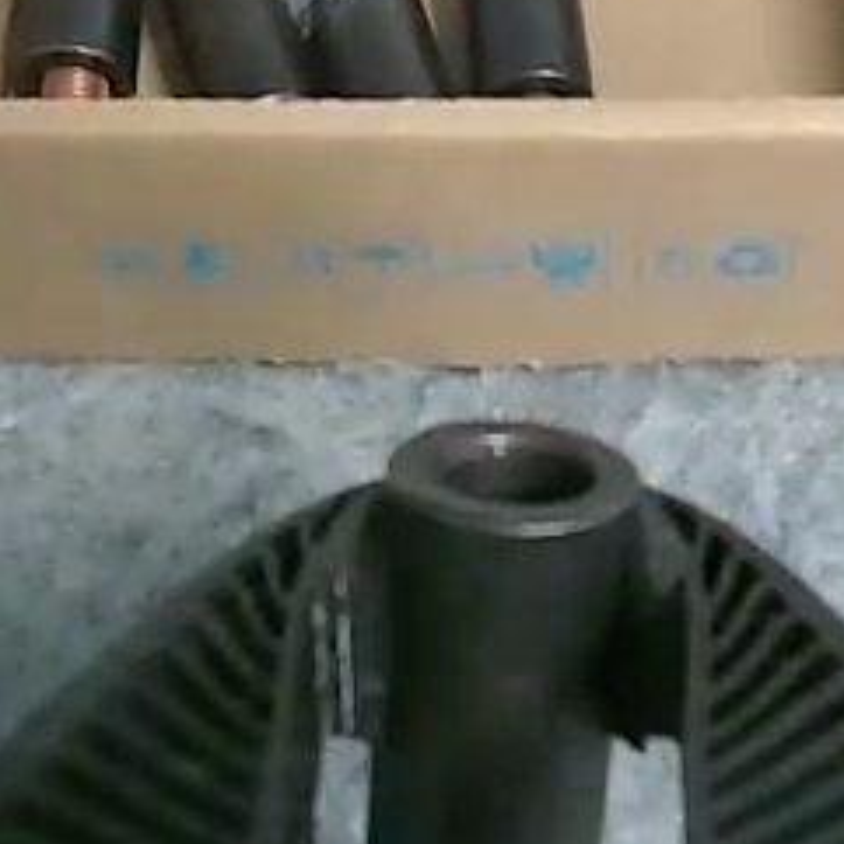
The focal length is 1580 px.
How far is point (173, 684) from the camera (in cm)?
9.9
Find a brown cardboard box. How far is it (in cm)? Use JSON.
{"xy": [432, 232], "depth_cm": 18.8}
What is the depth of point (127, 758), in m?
0.092
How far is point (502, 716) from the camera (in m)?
0.116
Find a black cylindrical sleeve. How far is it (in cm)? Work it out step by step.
Position in the image: (488, 733)
Endpoints: (388, 683), (598, 685)
Span in the image = sqrt((598 - 388)^2 + (685 - 683)^2) = 210 px
True span: about 1.6 cm
Depth = focal length * true span / span in the image = 1580 * 1.6 / 210 = 12.0 cm
